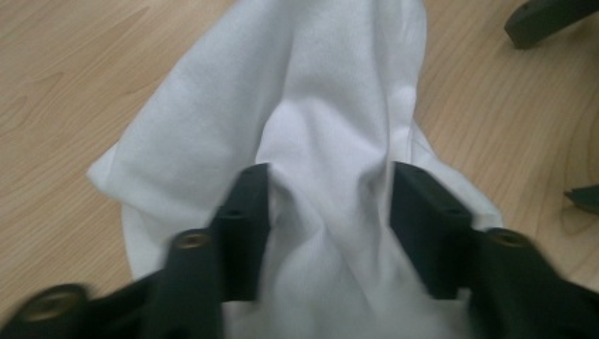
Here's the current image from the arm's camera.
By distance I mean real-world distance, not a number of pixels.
Question: So how far is the point at (139, 257) from the point at (410, 57)?
Answer: 15.2 cm.

Question: Which is nearer to the camera, would you say: the point at (119, 30) or the point at (139, 257)?
Answer: The point at (139, 257).

Question: Give the depth of the point at (344, 228) relative to the camera.
Answer: 10.9 cm.

